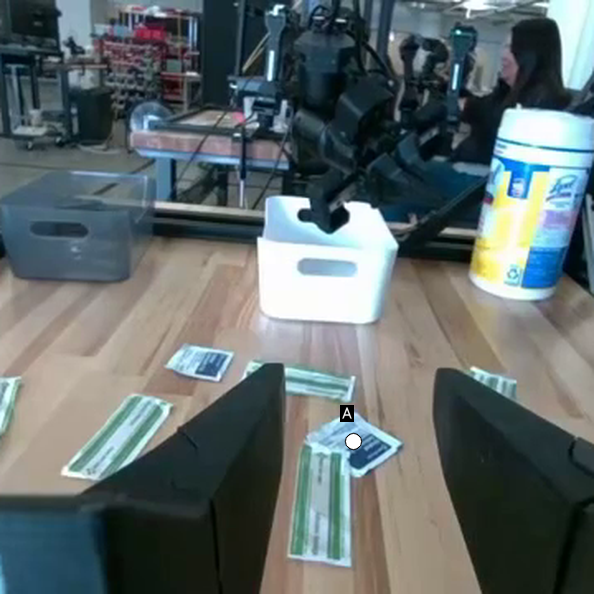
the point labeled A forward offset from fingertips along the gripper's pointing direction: 22.2 cm
